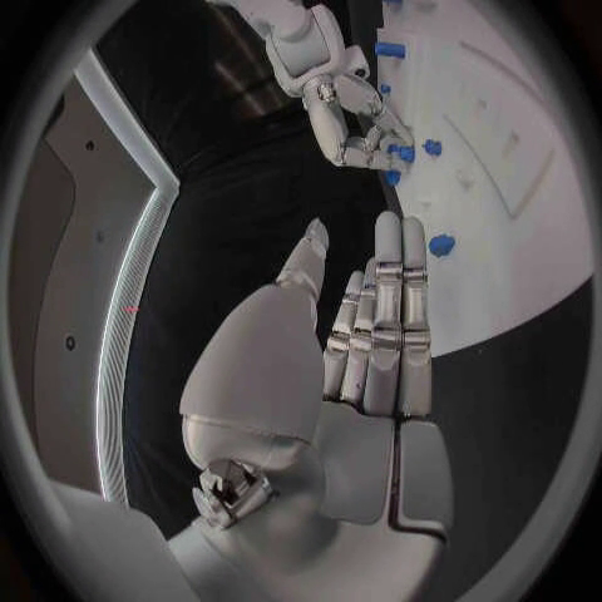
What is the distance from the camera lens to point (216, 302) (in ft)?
2.98

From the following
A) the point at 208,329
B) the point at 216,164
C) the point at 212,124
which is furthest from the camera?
the point at 216,164

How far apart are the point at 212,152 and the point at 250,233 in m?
1.09

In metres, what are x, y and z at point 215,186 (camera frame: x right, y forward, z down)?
(-0.798, 1.302, -0.821)

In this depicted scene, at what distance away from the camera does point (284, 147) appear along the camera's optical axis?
118.5 cm

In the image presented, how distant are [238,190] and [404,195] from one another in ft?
4.13

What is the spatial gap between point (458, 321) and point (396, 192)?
0.22 meters

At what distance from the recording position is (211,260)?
1.02 meters

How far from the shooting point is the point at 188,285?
3.314ft

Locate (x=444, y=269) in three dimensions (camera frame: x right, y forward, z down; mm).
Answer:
(165, 162, -30)

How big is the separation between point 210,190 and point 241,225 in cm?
66.4

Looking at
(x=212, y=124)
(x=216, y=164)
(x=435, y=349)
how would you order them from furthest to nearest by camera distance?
1. (x=216, y=164)
2. (x=212, y=124)
3. (x=435, y=349)

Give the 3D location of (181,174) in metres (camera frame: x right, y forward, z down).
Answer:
(-1.438, 1.513, -1.177)

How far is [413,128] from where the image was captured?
0.17 metres

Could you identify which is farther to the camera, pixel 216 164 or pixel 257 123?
pixel 216 164

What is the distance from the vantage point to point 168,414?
2.290ft

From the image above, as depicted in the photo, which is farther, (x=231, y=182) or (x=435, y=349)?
(x=231, y=182)

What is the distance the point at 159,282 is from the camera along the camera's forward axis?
3.653ft

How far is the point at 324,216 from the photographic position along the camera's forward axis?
2.886 ft

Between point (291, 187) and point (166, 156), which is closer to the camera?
point (291, 187)

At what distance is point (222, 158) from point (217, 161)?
72 mm

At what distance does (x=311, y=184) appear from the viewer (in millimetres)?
975

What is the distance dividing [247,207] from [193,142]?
1.03 meters
